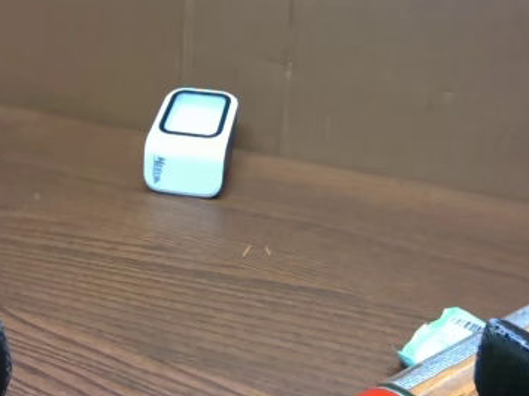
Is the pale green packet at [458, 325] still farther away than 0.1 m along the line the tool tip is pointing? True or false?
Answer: True.
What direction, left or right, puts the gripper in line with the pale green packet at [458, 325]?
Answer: From what I can see, right.
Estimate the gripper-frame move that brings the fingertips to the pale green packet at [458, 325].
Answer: It's 0.155 m to the right, 0.175 m down and 0.196 m forward.
